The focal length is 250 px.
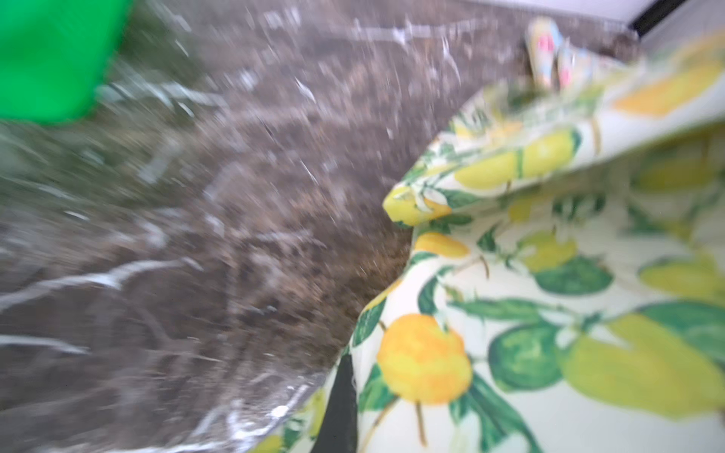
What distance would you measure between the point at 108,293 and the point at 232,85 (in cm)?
20.6

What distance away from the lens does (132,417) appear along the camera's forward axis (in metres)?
0.172

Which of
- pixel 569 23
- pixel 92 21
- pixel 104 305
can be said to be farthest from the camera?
pixel 569 23

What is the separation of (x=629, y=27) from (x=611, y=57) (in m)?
0.124

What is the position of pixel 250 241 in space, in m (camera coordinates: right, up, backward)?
(-0.095, -0.013, -0.222)

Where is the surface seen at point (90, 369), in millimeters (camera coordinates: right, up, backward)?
(-186, -92, -175)

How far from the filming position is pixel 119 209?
8.17 inches

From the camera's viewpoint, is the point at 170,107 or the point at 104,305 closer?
the point at 104,305

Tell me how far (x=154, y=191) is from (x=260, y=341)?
0.492 feet

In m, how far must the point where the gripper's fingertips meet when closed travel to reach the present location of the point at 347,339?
0.125

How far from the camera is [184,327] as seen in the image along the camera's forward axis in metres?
0.193

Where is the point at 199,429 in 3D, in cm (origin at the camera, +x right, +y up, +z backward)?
(-11.2, -13.3, -17.7)

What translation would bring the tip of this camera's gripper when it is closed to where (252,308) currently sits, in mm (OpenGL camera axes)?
(-87, -12, -111)

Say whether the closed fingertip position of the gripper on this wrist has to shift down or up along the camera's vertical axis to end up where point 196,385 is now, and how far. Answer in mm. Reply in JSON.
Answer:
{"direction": "down", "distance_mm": 58}

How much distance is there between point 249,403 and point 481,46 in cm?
48.6

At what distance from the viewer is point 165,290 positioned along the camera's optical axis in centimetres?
19.8

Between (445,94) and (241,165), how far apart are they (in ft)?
0.855

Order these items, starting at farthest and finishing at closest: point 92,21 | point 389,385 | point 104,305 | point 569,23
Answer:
point 569,23 > point 92,21 > point 104,305 > point 389,385

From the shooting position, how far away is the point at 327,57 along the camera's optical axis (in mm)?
302

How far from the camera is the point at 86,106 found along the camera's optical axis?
0.726 ft

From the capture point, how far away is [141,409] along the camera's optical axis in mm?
174

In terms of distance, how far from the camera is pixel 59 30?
0.174 m

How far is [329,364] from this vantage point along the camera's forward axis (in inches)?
8.13

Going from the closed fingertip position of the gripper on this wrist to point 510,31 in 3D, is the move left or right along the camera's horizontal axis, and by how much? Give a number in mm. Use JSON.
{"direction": "right", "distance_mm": 237}

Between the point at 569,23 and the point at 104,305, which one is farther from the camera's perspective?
the point at 569,23

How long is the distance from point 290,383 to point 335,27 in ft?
1.215

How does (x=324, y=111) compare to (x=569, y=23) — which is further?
(x=569, y=23)
